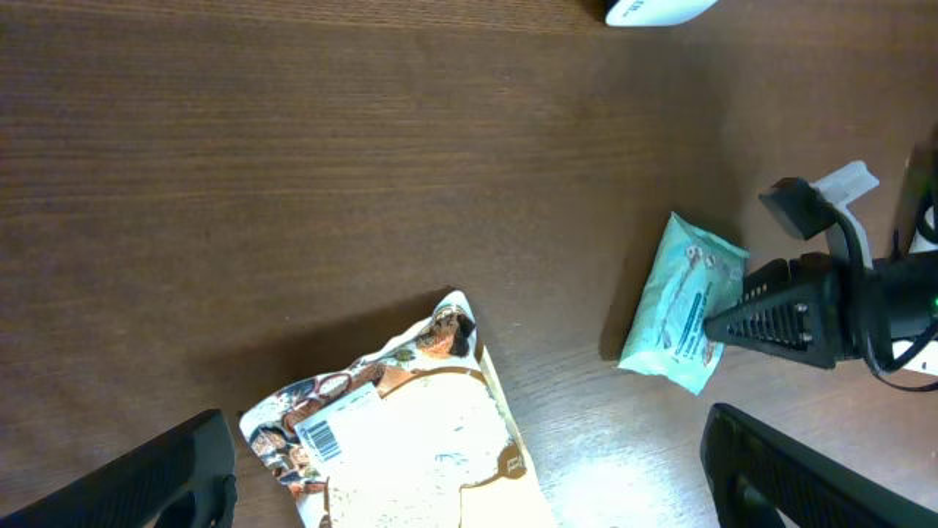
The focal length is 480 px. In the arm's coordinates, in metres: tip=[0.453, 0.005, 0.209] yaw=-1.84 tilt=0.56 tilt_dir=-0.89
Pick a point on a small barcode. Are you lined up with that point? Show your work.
Small barcode: at (320, 434)
Where the gripper would land: (347, 316)
Offset right in the picture ≈ -0.018 m
Offset up in the picture ≈ -0.064 m
Picture right, in the arm's axes = (cos(yaw), sin(yaw)) = (cos(-1.84), sin(-1.84)) = (-0.266, -0.964)
Picture up, in the arm's axes = (-sin(yaw), cos(yaw)) = (0.964, -0.266)
Move = offset right × picture right + offset up × picture up = -0.018 × (-0.266, -0.964) + (-0.064) × (0.964, -0.266) = (-0.057, 0.034) m
Target = tip + move = (0.453, 0.005) + (-0.057, 0.034) = (0.396, 0.039) m
Distance to move = √((-0.057)² + 0.034²) = 0.066 m
Lined up (within 0.02 m)? 0.066 ≥ 0.02, so no
